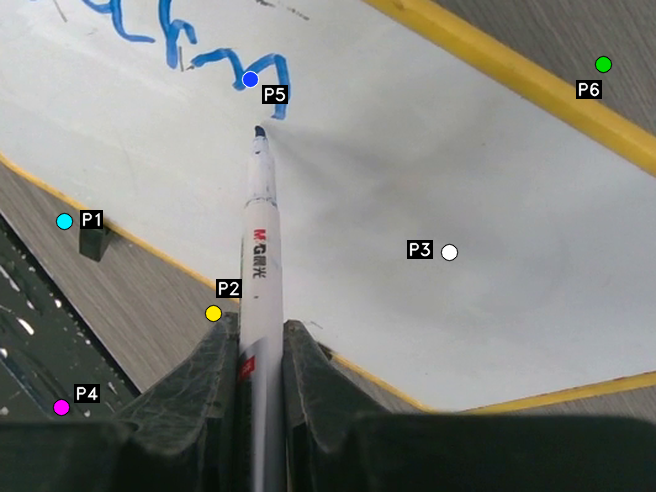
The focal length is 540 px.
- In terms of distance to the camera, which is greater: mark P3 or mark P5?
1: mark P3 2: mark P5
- 1
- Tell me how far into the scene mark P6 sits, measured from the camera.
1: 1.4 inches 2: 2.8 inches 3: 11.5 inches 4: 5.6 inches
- 3
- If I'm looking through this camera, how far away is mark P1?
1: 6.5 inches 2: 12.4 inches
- 2
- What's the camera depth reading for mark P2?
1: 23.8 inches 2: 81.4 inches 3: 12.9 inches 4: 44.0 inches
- 3
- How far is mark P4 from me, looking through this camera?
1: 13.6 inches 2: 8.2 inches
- 1
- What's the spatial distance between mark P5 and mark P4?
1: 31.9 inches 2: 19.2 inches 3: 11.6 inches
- 3
